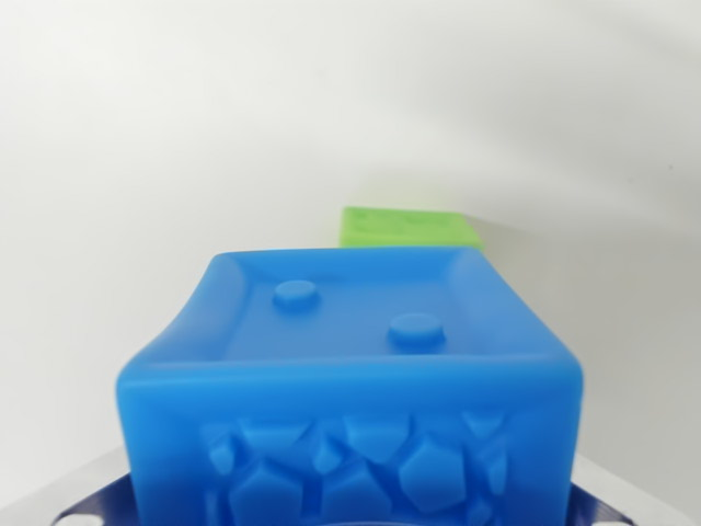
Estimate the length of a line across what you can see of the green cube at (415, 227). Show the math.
Physical size ≈ 5.5 cm
Edges: (342, 226), (473, 229)
Size in the image = sqrt((473 - 342)^2 + (229 - 226)^2) = 131 px
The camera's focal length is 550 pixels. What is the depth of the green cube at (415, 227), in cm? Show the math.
Distance from the camera = focal length * physical size / size in the image = 550 * 5.5 / 131 = 23.1 cm
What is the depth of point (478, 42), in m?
0.234
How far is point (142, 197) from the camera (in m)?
0.252
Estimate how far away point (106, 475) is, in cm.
8.3
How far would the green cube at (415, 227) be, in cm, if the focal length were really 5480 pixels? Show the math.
Distance from the camera = focal length * physical size / size in the image = 5480 * 5.5 / 131 = 230.1 cm
